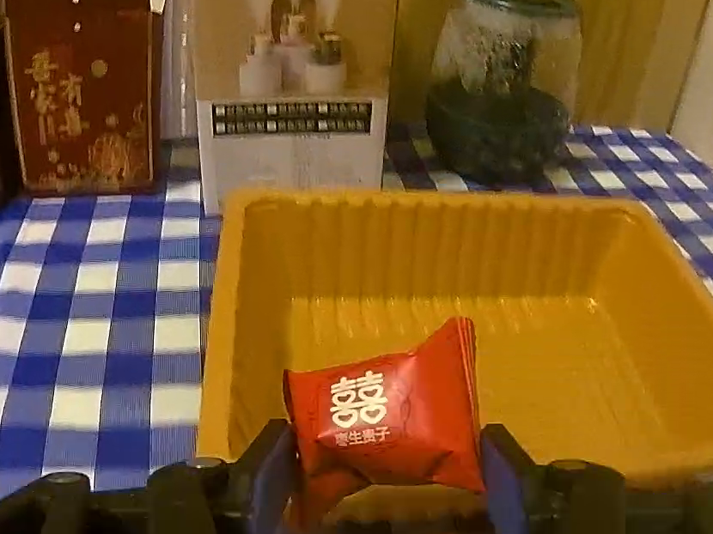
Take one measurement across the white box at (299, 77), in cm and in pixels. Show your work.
Real size ≈ 13.3 cm
Edges: (194, 77), (389, 77)
Size in the image = 389 − 194 = 195 px
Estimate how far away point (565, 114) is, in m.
0.52
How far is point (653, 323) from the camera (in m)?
0.38
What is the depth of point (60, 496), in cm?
8.4
